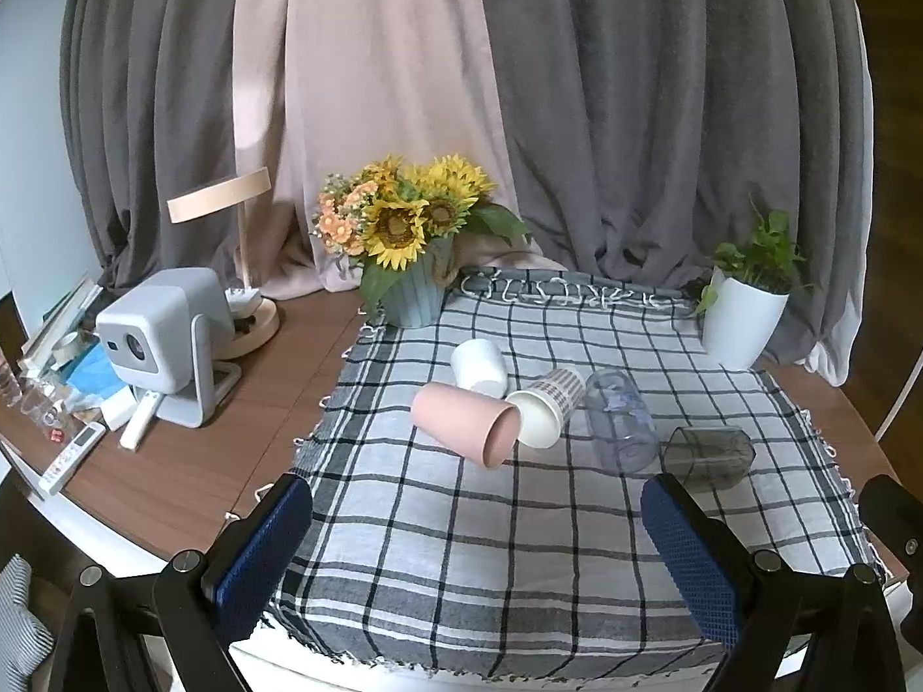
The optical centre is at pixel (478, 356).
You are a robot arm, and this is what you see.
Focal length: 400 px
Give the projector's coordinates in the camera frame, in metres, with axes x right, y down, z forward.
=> (-0.363, -0.033, 0.354)
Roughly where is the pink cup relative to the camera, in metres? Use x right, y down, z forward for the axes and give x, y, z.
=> (0.003, 0.062, 0.382)
